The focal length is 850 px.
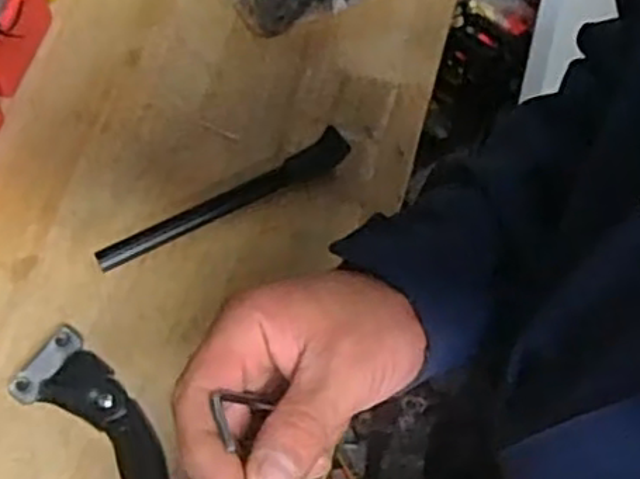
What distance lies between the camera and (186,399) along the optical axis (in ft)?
1.089

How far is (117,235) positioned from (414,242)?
340 mm

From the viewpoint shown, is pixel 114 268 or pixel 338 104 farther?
pixel 338 104

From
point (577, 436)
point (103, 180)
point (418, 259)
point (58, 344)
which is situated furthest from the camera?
point (103, 180)

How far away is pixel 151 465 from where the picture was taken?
561 mm

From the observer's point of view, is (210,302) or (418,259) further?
(210,302)

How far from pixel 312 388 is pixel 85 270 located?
1.171 feet

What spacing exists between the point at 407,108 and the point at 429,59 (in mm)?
54

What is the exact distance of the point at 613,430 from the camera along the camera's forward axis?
28.3 cm

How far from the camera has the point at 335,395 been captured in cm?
34.0

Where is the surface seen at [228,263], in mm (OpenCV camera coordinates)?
(-71, 19, 654)

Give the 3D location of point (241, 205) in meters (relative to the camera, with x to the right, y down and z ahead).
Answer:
(-0.062, -0.026, 0.667)

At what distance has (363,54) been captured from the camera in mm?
738

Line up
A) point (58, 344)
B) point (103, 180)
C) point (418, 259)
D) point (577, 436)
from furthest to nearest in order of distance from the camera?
point (103, 180) → point (58, 344) → point (418, 259) → point (577, 436)

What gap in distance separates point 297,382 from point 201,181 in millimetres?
359

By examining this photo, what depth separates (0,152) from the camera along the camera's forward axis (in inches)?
26.50

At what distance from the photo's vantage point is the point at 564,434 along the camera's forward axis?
30.2 cm

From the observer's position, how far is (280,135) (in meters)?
0.701

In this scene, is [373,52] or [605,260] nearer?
[605,260]

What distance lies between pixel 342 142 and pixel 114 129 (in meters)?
0.190

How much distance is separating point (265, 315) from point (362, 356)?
0.144 ft

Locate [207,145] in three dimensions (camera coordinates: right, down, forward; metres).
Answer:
(-0.093, -0.077, 0.696)

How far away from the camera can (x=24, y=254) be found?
654 mm
